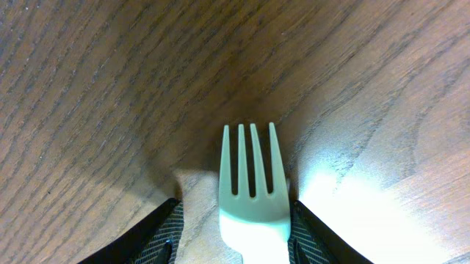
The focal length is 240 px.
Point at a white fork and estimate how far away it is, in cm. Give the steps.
Pixel: (253, 216)
Edge pixels: (219, 195), (287, 192)
Size in the image = √((287 - 219)² + (195 - 192)²) = 68 px
True size ≈ 2.4 cm
Distance = focal length · true size / size in the image = 240 · 2.4 / 68 = 8.5 cm
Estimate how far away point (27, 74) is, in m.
0.081
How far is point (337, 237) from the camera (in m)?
0.067
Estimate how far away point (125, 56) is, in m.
0.076
